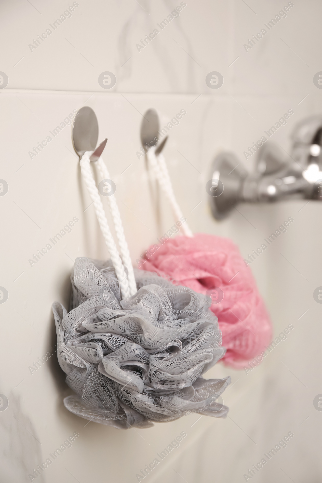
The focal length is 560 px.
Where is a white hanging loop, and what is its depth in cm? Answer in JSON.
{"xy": [104, 225], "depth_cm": 35.7}
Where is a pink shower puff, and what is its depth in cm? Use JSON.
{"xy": [225, 277], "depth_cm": 40.8}
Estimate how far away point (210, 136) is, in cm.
53.3
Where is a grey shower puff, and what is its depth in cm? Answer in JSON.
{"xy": [136, 349], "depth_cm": 32.4}
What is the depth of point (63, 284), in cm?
35.4
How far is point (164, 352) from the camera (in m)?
0.335
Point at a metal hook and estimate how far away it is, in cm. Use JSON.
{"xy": [86, 134], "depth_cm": 35.9}
